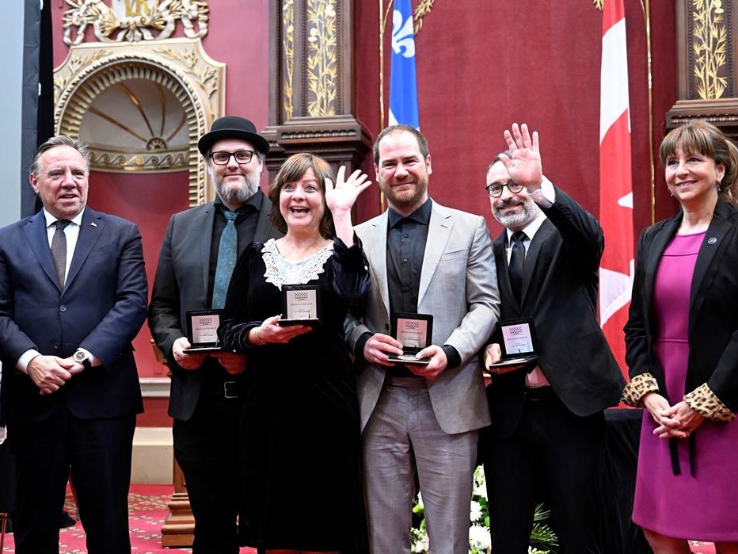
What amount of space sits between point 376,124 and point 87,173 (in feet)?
8.66

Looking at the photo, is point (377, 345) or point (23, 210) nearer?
point (377, 345)

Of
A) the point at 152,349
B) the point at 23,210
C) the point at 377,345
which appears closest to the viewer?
the point at 377,345

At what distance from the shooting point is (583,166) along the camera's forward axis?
16.6 ft

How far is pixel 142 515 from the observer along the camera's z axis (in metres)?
4.83

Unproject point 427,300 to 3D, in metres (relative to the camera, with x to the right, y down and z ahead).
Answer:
(0.18, 0.07, 2.54)

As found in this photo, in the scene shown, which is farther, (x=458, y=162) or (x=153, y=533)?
(x=458, y=162)

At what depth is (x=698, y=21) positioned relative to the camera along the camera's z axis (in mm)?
4770

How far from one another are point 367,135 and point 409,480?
2965 millimetres

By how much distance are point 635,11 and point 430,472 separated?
3.68 m

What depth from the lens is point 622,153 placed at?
452 cm

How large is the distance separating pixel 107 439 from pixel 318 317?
917 millimetres

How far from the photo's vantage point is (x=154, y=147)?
6.33m

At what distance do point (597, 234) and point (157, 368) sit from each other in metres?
4.38

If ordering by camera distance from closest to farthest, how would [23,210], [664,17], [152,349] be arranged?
[23,210] < [664,17] < [152,349]

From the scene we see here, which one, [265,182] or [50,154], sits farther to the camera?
[265,182]

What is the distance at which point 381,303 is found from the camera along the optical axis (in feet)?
8.48

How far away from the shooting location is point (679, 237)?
2.42m

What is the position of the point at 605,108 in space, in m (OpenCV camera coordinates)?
(1.32, -0.94, 4.58)

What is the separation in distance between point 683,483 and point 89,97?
501 cm

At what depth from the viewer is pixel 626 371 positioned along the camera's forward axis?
458cm

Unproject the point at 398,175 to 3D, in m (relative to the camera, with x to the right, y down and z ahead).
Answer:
(0.09, -0.32, 2.57)

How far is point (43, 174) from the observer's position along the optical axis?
287 centimetres
